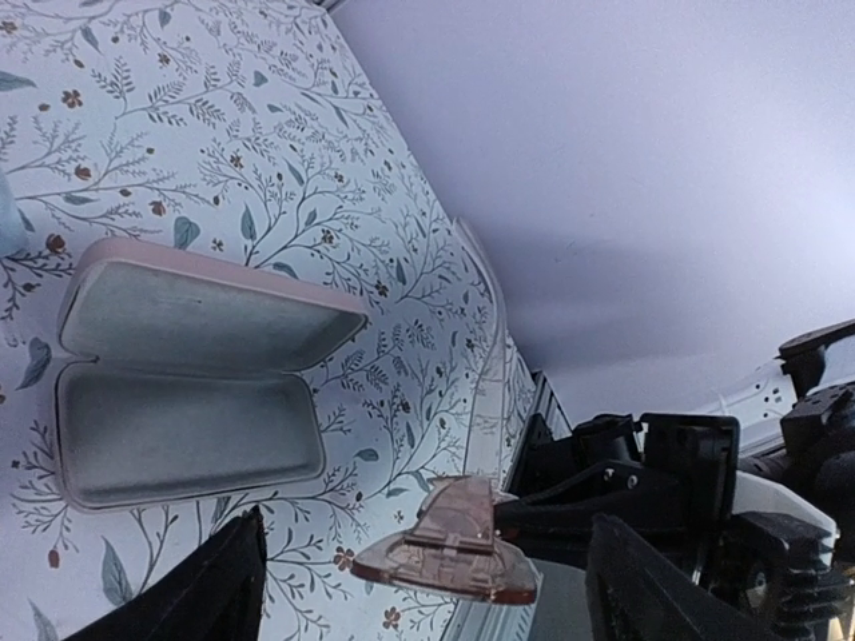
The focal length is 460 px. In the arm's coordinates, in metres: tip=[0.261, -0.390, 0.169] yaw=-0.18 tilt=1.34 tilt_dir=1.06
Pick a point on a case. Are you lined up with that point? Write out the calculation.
Case: pixel (185, 403)
Where the gripper would land if lowered vertically: (425, 544)
Gap right in the image ≈ -0.001 m
Gap up in the image ≈ 0.087 m
Image right, in the arm's axes = (cos(yaw), sin(yaw)) = (cos(-0.18), sin(-0.18)) = (0.984, -0.179)
Image up, in the arm's axes = (-sin(yaw), cos(yaw)) = (0.179, 0.984)
Move = gap right · image right + gap up · image up = -0.001 · (0.984, -0.179) + 0.087 · (0.179, 0.984) = (0.015, 0.086) m
Target = tip + move = (0.261, -0.390) + (0.015, 0.086) = (0.276, -0.304) m
Distance to move = √(0.015² + 0.086²) = 0.087 m
Lined up (within 0.02 m)? 0.087 ≥ 0.02, so no
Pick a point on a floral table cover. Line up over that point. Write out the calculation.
Floral table cover: pixel (221, 130)
Where the gripper would land if lowered vertically: (425, 544)
Gap right in the image ≈ -0.067 m
Gap up in the image ≈ 0.305 m
Image right, in the arm's axes = (cos(yaw), sin(yaw)) = (cos(-0.18), sin(-0.18)) = (0.984, -0.179)
Image up, in the arm's axes = (-sin(yaw), cos(yaw)) = (0.179, 0.984)
Move = gap right · image right + gap up · image up = -0.067 · (0.984, -0.179) + 0.305 · (0.179, 0.984) = (-0.011, 0.312) m
Target = tip + move = (0.261, -0.390) + (-0.011, 0.312) = (0.250, -0.078) m
Distance to move = √((-0.011)² + 0.312²) = 0.312 m
Lined up before the move (within 0.02 m)? 0.312 ≥ 0.02, so no
